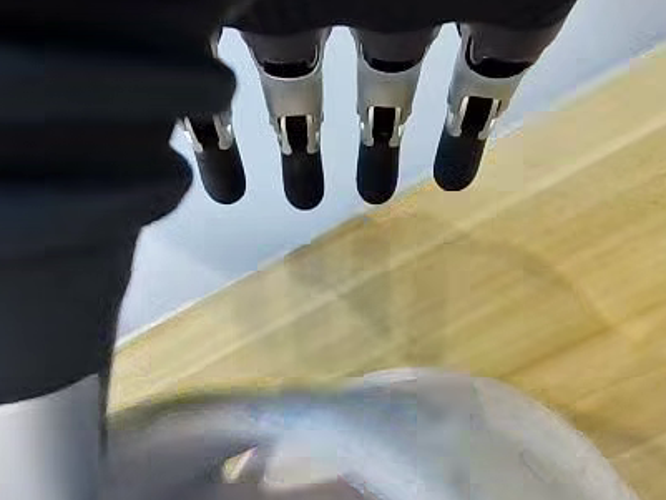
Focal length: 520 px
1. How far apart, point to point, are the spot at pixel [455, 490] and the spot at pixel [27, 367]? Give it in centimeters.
Best guess: 7 cm.
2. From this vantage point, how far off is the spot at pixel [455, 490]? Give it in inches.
Maybe 3 in.
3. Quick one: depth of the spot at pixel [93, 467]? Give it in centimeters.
That's 7 cm.
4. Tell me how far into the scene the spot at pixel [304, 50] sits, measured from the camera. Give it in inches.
The depth is 5 in.
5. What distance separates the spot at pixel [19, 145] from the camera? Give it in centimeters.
Looks like 5 cm.
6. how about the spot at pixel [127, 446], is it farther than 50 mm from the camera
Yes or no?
yes
